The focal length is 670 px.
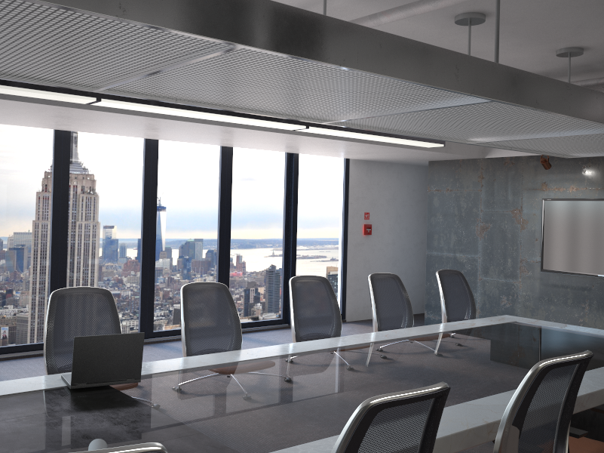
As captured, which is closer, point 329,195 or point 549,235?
point 549,235

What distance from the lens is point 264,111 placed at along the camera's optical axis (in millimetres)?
4162

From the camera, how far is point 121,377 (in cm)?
352

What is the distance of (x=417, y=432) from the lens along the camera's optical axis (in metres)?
2.30

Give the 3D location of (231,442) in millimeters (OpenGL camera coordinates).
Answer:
(-289, -875, -2738)

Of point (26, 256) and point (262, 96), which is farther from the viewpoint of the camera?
point (26, 256)

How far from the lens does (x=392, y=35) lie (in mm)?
2956

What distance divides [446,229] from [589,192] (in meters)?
2.22

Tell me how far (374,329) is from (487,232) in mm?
4389

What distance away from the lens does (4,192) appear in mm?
7198

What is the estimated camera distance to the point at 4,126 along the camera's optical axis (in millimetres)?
7173

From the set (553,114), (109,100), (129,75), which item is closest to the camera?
(129,75)

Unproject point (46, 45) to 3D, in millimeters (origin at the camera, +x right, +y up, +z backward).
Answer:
(-1004, 709, -2567)

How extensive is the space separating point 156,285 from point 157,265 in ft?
0.82

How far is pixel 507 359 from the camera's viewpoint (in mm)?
4537

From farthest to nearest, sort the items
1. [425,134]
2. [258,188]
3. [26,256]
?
1. [258,188]
2. [26,256]
3. [425,134]

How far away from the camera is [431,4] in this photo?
4597mm

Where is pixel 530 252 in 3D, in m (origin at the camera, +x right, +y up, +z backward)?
(3.06, -0.35, -9.13)

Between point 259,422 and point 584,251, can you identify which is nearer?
point 259,422

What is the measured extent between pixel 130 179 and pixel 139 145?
44 centimetres

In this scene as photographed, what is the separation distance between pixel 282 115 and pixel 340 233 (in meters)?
6.29

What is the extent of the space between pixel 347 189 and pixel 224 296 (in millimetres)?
5920

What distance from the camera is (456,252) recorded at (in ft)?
32.9
